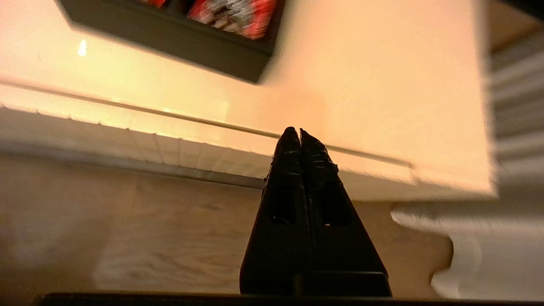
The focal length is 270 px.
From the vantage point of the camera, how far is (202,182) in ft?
2.190

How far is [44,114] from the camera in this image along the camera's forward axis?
0.658ft

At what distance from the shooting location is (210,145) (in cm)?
23.1

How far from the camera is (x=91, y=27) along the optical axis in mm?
211

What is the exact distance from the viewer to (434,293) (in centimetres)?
79.6

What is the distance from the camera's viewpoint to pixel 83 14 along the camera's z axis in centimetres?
19.7
